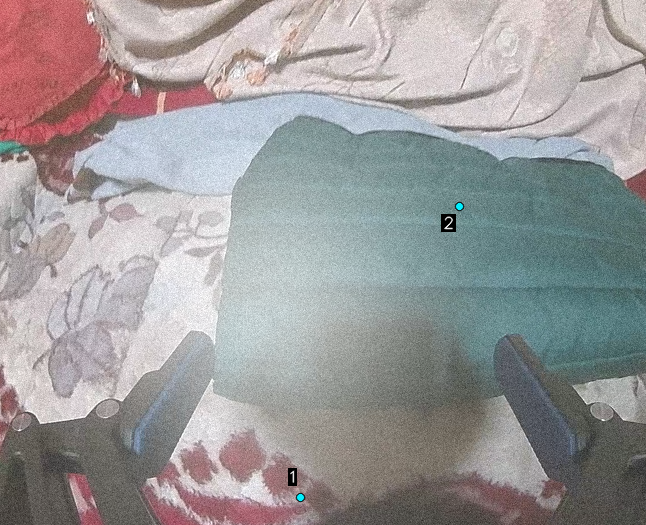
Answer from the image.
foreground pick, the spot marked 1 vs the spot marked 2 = the spot marked 1
